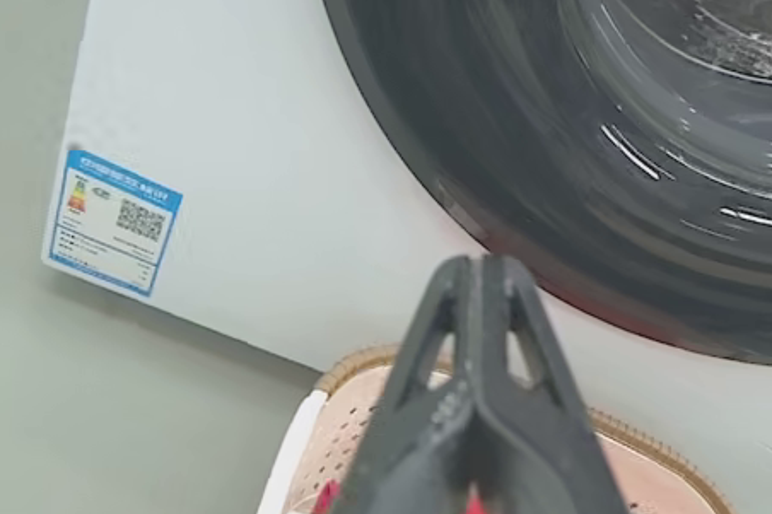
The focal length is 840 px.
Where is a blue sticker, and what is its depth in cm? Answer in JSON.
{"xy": [113, 224], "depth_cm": 52.7}
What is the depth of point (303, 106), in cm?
44.1
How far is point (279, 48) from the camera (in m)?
0.418
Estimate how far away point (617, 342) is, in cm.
53.4
